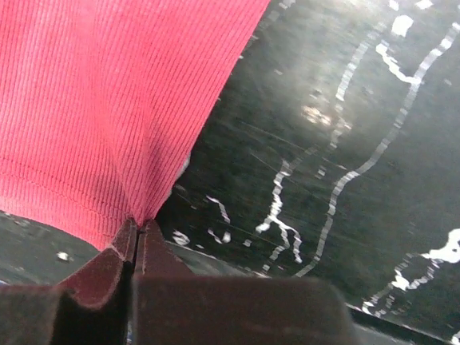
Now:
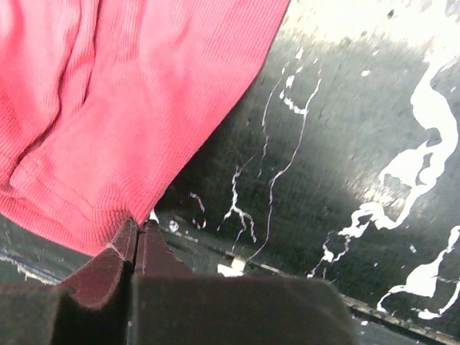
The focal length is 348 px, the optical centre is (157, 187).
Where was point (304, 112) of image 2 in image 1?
[415, 79]
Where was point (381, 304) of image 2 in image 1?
[459, 338]
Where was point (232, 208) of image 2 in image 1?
[271, 218]
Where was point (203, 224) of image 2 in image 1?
[224, 237]
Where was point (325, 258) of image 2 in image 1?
[396, 285]
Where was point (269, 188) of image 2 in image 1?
[331, 195]
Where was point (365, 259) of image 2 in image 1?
[454, 288]
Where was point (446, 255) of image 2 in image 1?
out of view
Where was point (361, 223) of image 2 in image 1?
out of view
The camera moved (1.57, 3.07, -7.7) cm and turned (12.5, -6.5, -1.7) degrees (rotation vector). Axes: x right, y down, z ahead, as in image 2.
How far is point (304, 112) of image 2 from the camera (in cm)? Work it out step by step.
Same point in image 1: (415, 79)
Lens distortion: small
Corrected for the turn = (415, 79) rotated by (-12.5, 6.5, 1.7) degrees = (471, 160)
Parallax in x = 471 - 304 = 167 px
Pixels from centre = 471 - 157 = 314 px
Depth = (focal length · move right - pixels from centre · move ahead) / parallax = (348 · 1.57 - 314 · (-7.7)) / 167 = (546.36 - (-2417.8)) / 167 = 2964.16 / 167 = 17.7 cm
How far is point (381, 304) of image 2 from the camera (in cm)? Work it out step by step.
Same point in image 1: (459, 338)
Lens distortion: small
Corrected for the turn = (459, 338) rotated by (-12.5, 6.5, 1.7) degrees = (584, 481)
Parallax in x = 584 - 381 = 203 px
Pixels from centre = 584 - 157 = 427 px
Depth = (focal length · move right - pixels from centre · move ahead) / parallax = (348 · 1.57 - 427 · (-7.7)) / 203 = (546.36 - (-3287.9)) / 203 = 3834.26 / 203 = 18.9 cm
